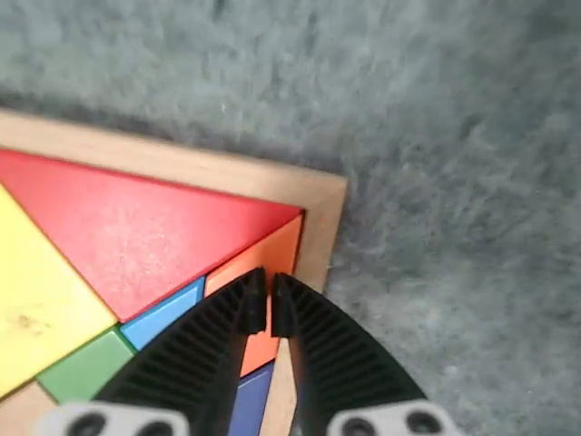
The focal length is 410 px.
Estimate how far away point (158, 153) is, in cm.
12.0
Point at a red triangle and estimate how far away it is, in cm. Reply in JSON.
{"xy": [140, 236], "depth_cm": 12.8}
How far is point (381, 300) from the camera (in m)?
0.137
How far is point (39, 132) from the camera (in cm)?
12.2
